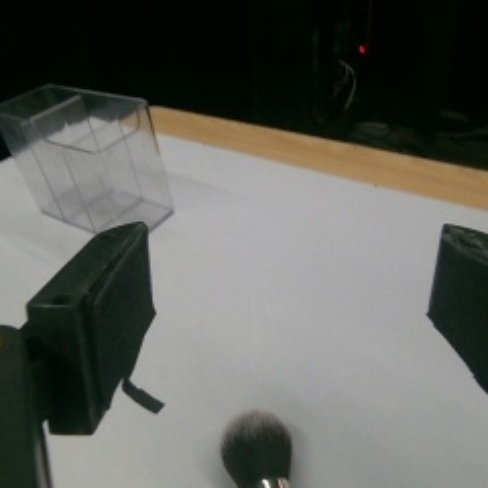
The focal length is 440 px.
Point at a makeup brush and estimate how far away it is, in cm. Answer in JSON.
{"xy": [257, 438], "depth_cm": 19.7}
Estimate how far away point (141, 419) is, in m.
0.237
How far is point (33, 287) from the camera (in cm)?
33.1
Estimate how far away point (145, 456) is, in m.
0.221
